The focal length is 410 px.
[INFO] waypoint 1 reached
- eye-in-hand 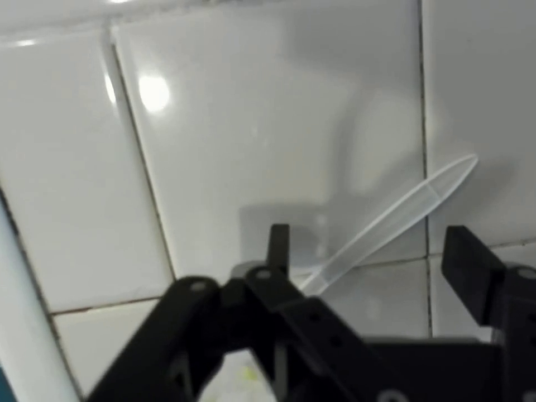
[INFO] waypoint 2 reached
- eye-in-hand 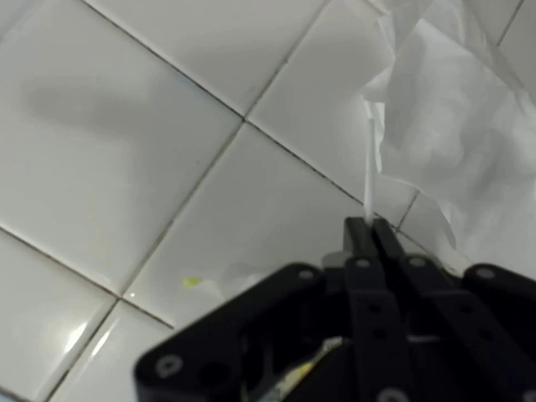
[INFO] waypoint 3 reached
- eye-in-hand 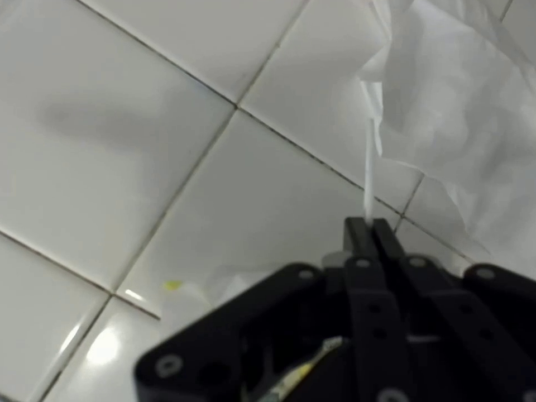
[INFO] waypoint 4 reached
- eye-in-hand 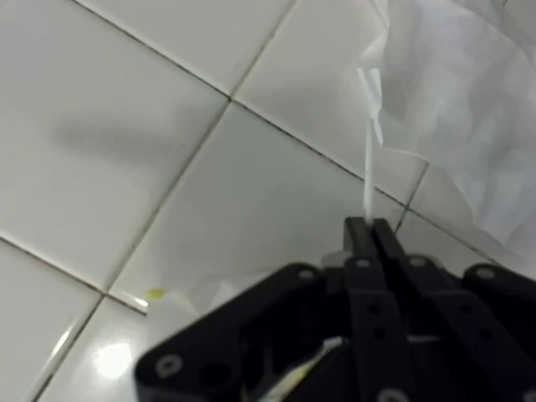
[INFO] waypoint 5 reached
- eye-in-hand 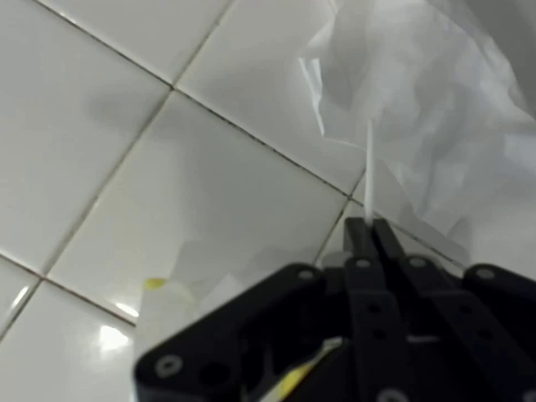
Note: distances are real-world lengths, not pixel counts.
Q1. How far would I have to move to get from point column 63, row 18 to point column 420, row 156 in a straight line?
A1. Around 0.194 meters.

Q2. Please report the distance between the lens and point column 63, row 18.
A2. That's 0.209 meters.

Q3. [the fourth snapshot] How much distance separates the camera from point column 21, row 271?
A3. 0.183 meters, roughly.

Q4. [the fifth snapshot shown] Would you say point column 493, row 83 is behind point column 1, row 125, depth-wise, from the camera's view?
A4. yes

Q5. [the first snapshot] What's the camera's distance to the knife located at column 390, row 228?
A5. About 0.172 meters from the camera.

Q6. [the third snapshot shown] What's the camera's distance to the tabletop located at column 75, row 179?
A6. The tabletop located at column 75, row 179 sits about 0.197 meters away.

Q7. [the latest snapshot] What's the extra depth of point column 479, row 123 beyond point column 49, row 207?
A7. Depth difference is 0.035 meters.

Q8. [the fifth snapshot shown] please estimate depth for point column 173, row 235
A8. Roughly 0.207 meters from the viewpoint.

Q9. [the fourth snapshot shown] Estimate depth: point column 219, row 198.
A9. It's roughly 0.202 meters from the lens.

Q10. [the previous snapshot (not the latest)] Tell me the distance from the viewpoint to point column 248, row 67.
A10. 0.215 meters from the camera.

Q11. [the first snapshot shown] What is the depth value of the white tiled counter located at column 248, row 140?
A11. Looks like 0.159 meters.

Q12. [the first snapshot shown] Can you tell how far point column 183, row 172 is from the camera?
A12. The depth is 0.163 meters.

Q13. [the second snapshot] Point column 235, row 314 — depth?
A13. Looks like 0.103 meters.

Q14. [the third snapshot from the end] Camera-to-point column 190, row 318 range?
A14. The depth is 0.199 meters.

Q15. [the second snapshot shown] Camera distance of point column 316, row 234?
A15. 0.228 meters.

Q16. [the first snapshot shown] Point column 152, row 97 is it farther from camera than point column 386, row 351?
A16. yes

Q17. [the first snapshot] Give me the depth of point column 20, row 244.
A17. Roughly 0.173 meters.

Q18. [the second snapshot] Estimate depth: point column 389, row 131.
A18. Looks like 0.231 meters.

